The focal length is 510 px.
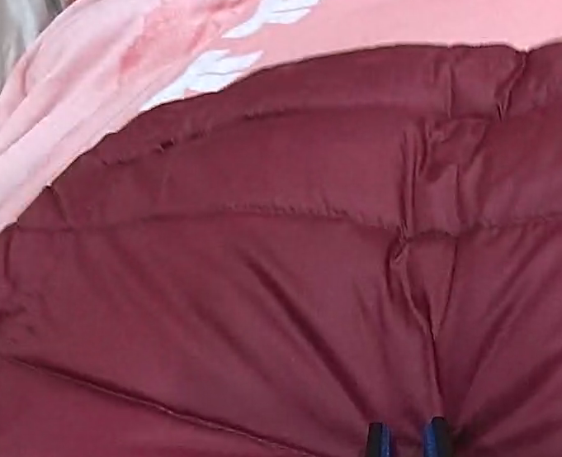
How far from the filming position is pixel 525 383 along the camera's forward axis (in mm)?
102

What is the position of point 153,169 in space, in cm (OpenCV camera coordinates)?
(-5.7, -2.7, 22.0)

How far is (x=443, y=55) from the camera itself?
19.9 centimetres

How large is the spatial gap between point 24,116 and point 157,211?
513mm

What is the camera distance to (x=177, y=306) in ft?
0.509

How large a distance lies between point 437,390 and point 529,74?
0.130 metres

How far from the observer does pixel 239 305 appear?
14.5 cm

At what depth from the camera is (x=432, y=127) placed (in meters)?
0.171

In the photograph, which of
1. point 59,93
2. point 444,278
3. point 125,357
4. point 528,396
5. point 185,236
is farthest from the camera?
point 59,93

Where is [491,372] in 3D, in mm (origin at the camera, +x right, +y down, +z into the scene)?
(49, 33, 108)

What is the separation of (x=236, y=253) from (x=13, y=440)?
4.00 inches

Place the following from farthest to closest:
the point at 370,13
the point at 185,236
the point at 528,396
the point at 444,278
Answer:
the point at 370,13
the point at 185,236
the point at 444,278
the point at 528,396

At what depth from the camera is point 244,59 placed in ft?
1.541

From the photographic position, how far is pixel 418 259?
135 millimetres

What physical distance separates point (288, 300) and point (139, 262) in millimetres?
64

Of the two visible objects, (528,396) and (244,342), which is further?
(244,342)

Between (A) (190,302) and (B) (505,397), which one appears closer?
(B) (505,397)

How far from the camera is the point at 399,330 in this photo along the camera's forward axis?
12.4cm

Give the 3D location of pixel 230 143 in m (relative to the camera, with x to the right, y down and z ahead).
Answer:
(-0.021, -0.035, 0.208)

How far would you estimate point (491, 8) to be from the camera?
0.379 m

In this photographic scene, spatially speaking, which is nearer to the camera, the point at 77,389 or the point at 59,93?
the point at 77,389

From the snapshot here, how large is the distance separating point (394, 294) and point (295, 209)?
0.158 ft

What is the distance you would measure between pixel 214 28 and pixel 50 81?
22.0cm
